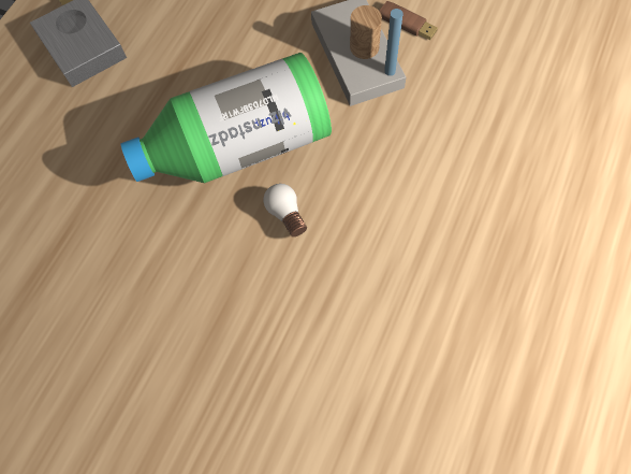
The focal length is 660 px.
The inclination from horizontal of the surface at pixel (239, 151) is 68°.
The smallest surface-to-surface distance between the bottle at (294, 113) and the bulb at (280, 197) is 2.0 cm.
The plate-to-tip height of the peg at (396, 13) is 6.8 cm.
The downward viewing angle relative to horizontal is 68°.
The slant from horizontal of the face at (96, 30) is 0°.
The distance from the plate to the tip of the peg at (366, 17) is 3.6 cm.
